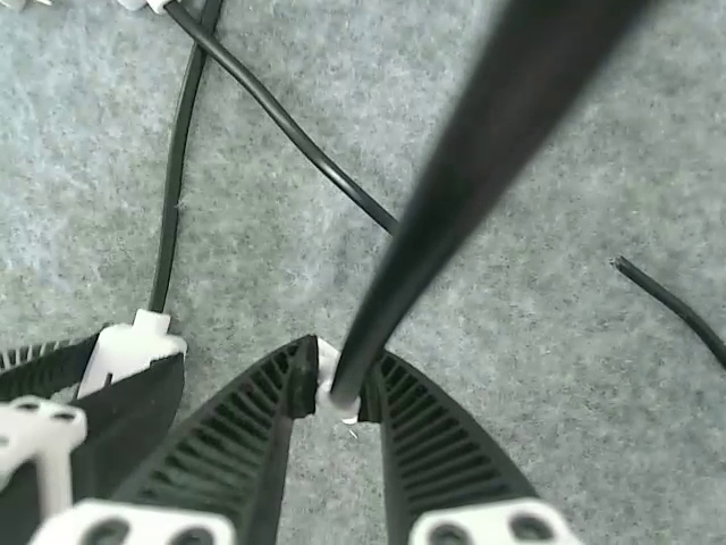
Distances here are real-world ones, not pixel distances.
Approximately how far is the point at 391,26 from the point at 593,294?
0.124 m

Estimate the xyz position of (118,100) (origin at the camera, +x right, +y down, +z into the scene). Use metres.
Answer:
(-0.094, -0.063, 0.188)

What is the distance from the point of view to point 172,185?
0.623ft

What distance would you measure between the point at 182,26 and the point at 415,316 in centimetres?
13.5

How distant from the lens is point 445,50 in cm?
18.7

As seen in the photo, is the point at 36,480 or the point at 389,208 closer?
the point at 36,480

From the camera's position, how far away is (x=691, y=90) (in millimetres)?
188

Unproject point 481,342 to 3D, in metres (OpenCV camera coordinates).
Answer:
(0.041, 0.026, 0.195)

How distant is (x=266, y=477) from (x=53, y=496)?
0.182 feet

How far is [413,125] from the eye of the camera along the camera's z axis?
189 mm

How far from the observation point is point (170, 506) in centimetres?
7.7

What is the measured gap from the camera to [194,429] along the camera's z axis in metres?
0.093

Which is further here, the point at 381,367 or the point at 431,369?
the point at 431,369

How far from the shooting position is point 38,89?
18.8cm

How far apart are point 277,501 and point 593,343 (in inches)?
5.64

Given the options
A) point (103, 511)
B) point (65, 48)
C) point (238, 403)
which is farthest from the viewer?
point (65, 48)

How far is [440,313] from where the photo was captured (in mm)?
194
